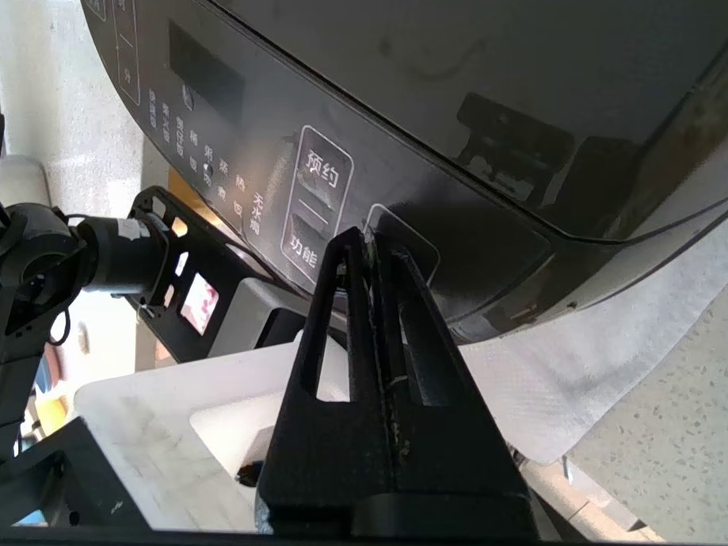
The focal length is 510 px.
[request] please estimate depth for the surface at 160,238
No need to be exact.
[reply] Approximately 0.56 m.
[request] Could you figure out which of the surface at 592,194 and the surface at 28,242 is farther away?
[reply] The surface at 28,242.
[request] depth of the surface at 42,223
No need to be exact.
[reply] Approximately 0.46 m.
[request] how about the surface at 203,352, is it farther than 0.4 m from the camera
[reply] Yes.
[request] Next: the surface at 652,529 or the surface at 530,252, which is closer to the camera?
[reply] The surface at 530,252.
[request] Next, the distance between the surface at 160,238 and the surface at 592,194. No need to be exact.
[reply] Approximately 0.54 m.
[request] In three-dimensional space, how far apart are the surface at 28,242 and the surface at 203,352? No need to be exact.
[reply] Approximately 0.20 m.
